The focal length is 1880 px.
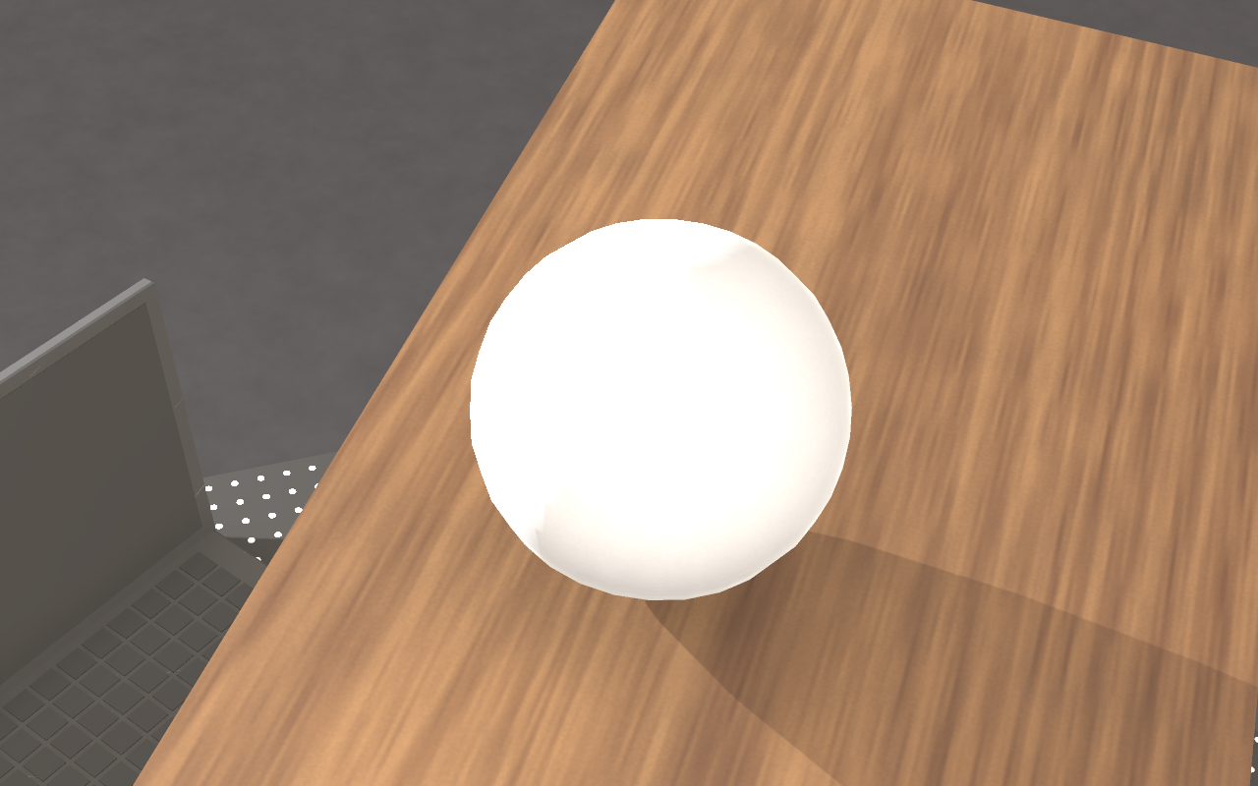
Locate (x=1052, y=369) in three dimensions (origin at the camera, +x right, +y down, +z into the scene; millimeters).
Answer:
(89, -5, 397)

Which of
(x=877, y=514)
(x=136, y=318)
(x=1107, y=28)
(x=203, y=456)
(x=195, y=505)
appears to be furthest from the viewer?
(x=1107, y=28)

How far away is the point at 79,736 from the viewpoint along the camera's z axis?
3.391 ft

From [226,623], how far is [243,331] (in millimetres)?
1474

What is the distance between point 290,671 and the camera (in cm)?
32.5

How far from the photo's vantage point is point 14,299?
8.323 ft

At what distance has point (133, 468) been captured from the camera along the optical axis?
107.2 centimetres

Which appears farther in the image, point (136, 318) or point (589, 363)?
point (136, 318)

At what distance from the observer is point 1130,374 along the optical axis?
39.8 centimetres

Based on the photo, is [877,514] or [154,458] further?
[154,458]

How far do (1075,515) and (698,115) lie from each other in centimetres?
14.3

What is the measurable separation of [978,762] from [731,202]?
155 mm

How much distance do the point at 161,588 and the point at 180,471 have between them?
0.232ft

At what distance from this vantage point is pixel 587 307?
30.5 centimetres

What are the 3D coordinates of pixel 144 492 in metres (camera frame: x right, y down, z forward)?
(-0.279, 0.058, 1.087)

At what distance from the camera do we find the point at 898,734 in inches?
12.83

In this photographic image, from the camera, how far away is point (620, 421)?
29.8 centimetres

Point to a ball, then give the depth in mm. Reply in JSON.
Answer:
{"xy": [660, 410], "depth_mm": 297}
